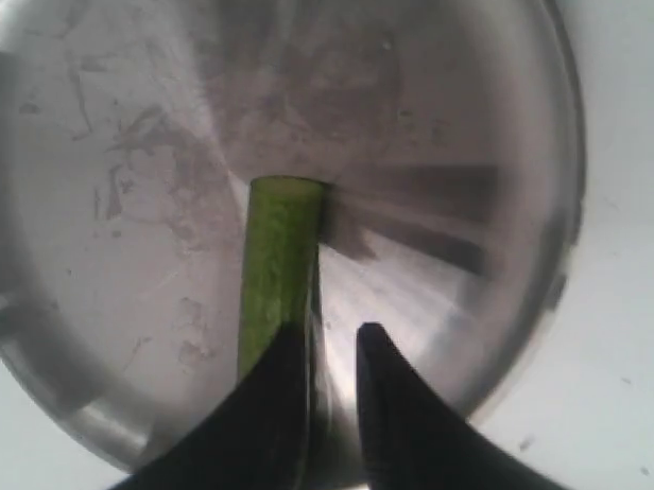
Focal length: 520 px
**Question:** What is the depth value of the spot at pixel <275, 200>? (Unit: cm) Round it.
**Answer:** 18 centimetres

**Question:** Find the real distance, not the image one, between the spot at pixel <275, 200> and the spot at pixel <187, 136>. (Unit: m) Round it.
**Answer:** 0.06 metres

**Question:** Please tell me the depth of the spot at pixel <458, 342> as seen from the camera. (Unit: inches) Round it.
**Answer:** 7 inches

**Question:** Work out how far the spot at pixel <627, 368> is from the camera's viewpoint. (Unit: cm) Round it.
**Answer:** 17 centimetres

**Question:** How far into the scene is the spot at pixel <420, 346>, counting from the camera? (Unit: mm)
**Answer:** 190 millimetres

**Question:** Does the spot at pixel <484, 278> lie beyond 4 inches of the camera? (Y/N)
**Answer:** Y

